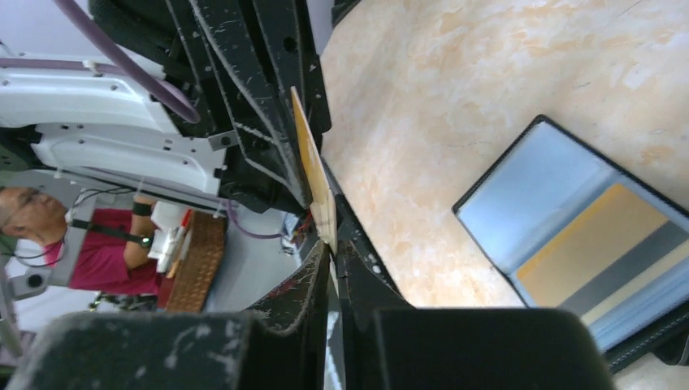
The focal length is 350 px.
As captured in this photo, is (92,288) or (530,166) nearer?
(530,166)

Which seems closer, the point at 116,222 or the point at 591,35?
the point at 591,35

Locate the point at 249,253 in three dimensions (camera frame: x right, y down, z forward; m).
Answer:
(-0.190, 0.111, 0.702)

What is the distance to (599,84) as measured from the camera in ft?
0.787

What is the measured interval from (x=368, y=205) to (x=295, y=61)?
27.0cm

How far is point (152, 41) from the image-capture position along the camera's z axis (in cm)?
24.9

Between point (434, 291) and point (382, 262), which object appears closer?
point (434, 291)

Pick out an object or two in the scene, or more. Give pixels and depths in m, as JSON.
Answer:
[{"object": "striped card", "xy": [597, 251], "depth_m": 0.202}]

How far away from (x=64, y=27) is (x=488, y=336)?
2.464ft

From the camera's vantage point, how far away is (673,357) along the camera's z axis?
16.7 cm

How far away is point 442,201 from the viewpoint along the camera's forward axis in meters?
0.331

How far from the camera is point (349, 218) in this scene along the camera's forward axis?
45.5 cm

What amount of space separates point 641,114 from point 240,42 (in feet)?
0.786

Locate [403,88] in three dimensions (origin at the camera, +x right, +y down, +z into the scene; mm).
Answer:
(71, -132, 428)

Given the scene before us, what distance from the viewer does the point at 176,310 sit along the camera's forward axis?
821 millimetres

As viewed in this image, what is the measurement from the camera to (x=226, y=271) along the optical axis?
31.11 inches

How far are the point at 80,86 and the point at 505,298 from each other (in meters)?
0.395

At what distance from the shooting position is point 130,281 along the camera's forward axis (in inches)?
54.49
